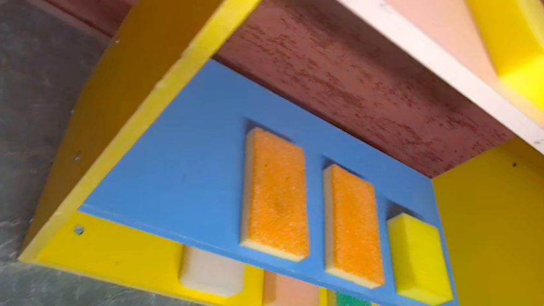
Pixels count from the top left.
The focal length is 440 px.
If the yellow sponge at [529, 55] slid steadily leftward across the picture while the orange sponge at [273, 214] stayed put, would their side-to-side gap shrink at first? yes
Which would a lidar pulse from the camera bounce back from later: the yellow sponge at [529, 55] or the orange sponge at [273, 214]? the orange sponge
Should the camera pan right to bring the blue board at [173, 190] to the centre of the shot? no
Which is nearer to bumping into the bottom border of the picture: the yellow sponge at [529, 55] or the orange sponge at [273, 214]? the orange sponge
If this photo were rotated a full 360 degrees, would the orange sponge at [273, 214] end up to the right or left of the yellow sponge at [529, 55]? left
